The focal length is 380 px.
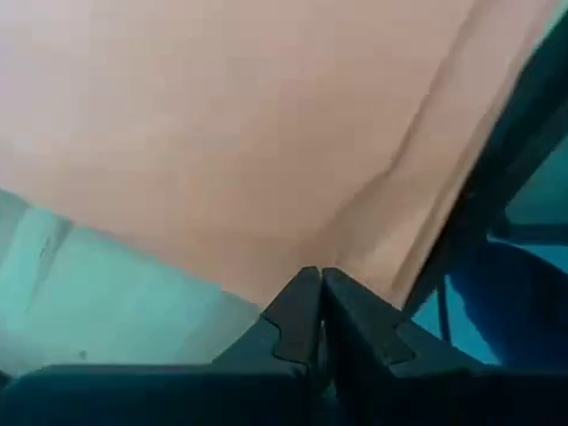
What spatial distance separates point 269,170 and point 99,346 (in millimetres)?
84

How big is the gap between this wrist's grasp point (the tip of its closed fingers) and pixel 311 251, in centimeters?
1.2

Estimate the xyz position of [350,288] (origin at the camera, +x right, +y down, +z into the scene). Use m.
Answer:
(0.015, 0.017, 0.088)

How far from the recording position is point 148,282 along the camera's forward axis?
12.3 centimetres

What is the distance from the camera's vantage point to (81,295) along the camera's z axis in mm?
126

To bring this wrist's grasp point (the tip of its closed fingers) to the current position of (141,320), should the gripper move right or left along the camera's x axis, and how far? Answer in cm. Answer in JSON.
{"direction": "left", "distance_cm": 5.7}

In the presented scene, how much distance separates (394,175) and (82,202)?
0.312 ft

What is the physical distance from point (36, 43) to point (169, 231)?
65mm

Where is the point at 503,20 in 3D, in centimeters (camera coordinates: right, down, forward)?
(5.6, -4.9, 9.8)

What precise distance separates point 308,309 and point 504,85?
0.08 metres

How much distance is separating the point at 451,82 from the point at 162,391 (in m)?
0.10

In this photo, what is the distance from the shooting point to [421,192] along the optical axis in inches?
4.36

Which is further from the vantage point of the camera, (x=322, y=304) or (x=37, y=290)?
(x=37, y=290)

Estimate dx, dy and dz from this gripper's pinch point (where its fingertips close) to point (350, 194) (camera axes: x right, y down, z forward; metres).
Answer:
(0.010, -0.026, 0.004)

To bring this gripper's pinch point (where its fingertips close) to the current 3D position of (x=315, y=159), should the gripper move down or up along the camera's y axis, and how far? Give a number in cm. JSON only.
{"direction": "up", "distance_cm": 3.6}

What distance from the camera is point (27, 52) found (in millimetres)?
109

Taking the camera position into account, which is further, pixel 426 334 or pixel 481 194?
pixel 481 194

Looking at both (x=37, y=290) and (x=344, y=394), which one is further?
(x=37, y=290)

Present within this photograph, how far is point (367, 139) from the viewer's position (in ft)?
0.36

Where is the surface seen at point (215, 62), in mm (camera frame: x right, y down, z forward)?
(-19, -42, 107)

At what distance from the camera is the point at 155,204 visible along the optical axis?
0.12 m

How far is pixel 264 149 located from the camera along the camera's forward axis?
11.2 cm

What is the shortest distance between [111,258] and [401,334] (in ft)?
0.31

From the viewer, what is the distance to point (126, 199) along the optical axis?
117 mm

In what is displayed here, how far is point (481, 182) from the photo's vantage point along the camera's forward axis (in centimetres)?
11.0
